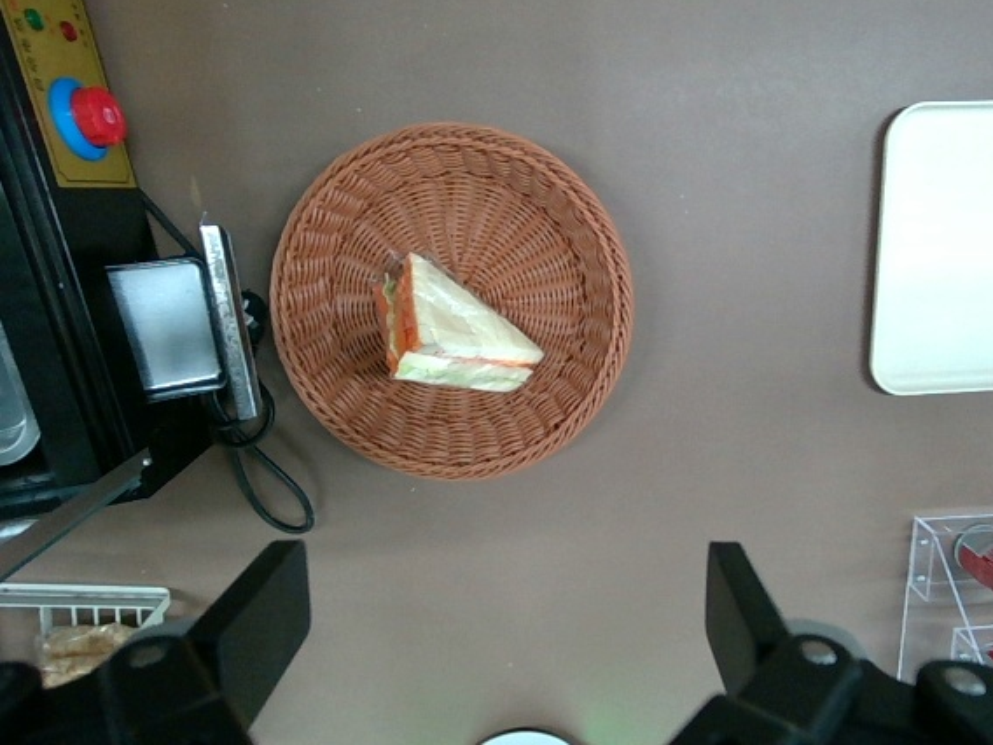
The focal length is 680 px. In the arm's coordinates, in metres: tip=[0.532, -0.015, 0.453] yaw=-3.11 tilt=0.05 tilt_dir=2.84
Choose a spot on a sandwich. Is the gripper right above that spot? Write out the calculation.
Sandwich: pixel (444, 338)
Where the gripper would land: (523, 304)
Gap right in the image ≈ -0.056 m
Gap up in the image ≈ -0.010 m
Image right, in the arm's axes = (cos(yaw), sin(yaw)) = (cos(-3.11), sin(-3.11)) = (-1.000, -0.032)
Image up, in the arm's axes = (-sin(yaw), cos(yaw)) = (0.032, -1.000)
Move = gap right × image right + gap up × image up = -0.056 × (-1.000, -0.032) + (-0.010) × (0.032, -1.000) = (0.056, 0.012) m
Goal = tip + move = (0.532, -0.015) + (0.056, 0.012) = (0.588, -0.003) m
Distance to move = √(0.056² + 0.012²) = 0.057 m
Lined up (within 0.02 m)? 0.057 ≥ 0.02, so no
